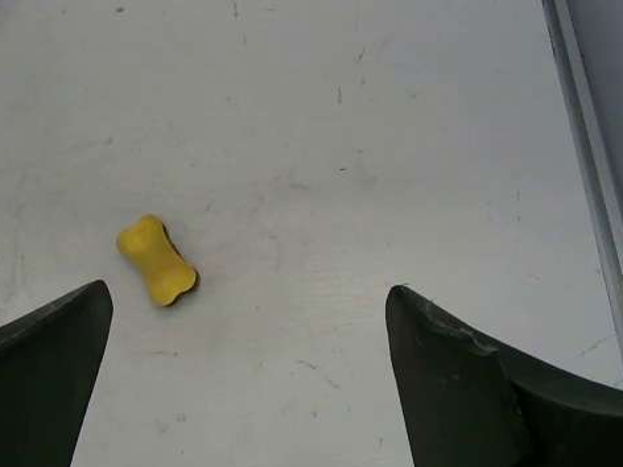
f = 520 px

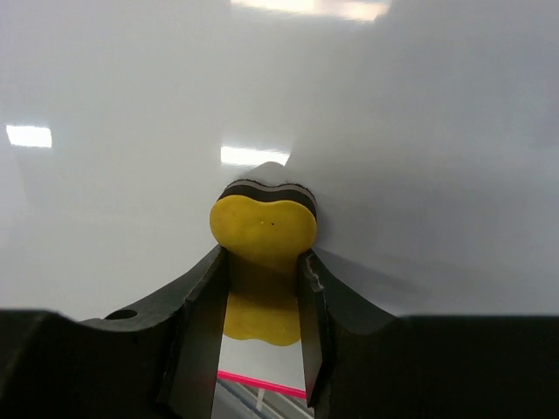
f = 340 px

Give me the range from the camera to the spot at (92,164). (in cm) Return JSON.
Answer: {"answer_cm": 16.6}
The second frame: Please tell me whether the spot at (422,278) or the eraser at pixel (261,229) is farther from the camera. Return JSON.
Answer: {"answer": "spot at (422,278)"}
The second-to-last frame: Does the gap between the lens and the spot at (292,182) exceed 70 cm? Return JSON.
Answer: {"answer": false}
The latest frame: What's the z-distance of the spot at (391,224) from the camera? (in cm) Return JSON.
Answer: {"answer_cm": 15.3}
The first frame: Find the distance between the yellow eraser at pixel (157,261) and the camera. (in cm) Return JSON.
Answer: {"answer_cm": 39.2}
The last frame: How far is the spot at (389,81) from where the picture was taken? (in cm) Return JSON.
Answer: {"answer_cm": 12.8}
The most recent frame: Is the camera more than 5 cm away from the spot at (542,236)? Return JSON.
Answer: {"answer": true}
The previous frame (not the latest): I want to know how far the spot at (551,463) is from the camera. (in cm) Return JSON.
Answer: {"answer_cm": 6.7}
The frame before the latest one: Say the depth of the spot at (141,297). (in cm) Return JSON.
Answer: {"answer_cm": 40.5}
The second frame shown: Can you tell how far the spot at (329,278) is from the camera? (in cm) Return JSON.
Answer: {"answer_cm": 10.6}
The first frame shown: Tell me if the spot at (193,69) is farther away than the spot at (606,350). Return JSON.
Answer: {"answer": true}
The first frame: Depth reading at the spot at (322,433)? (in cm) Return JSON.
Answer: {"answer_cm": 37.8}
